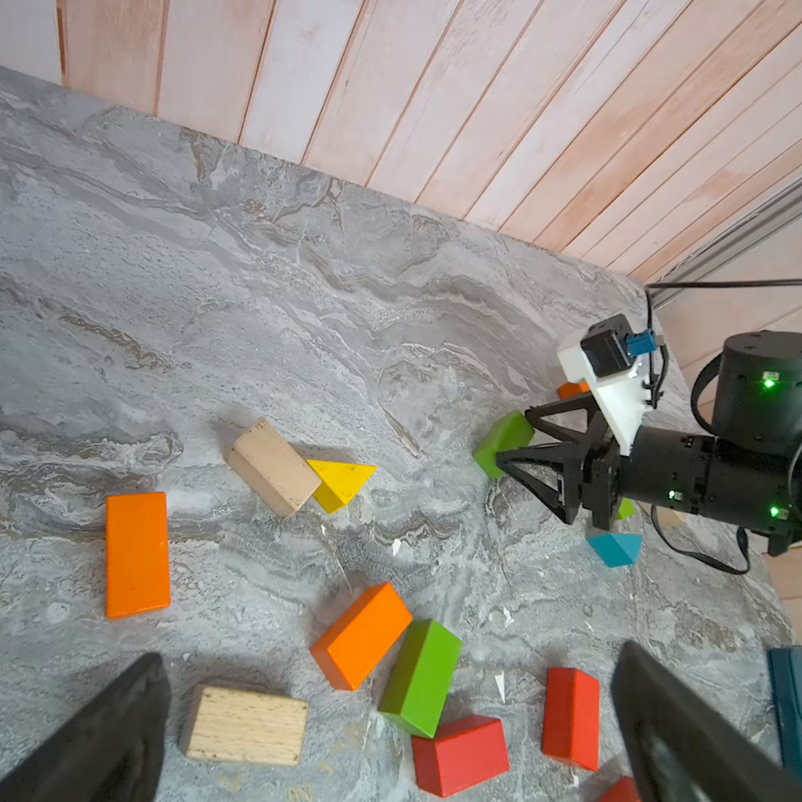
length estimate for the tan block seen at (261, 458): 5.8 cm
